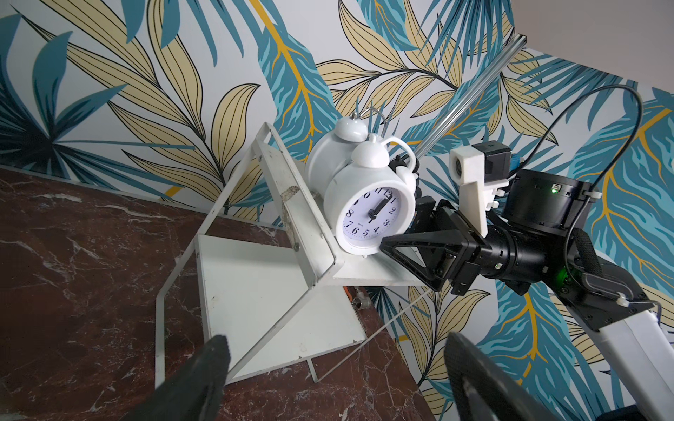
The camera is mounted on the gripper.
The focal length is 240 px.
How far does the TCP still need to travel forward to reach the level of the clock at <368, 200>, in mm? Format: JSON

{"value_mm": 149}

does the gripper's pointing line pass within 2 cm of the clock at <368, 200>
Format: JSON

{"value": false}

